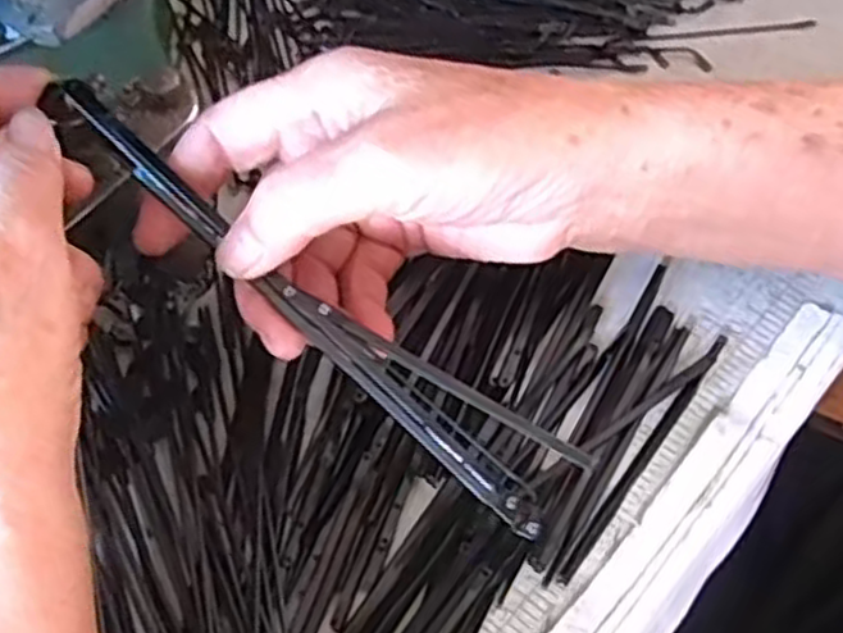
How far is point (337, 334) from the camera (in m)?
0.254
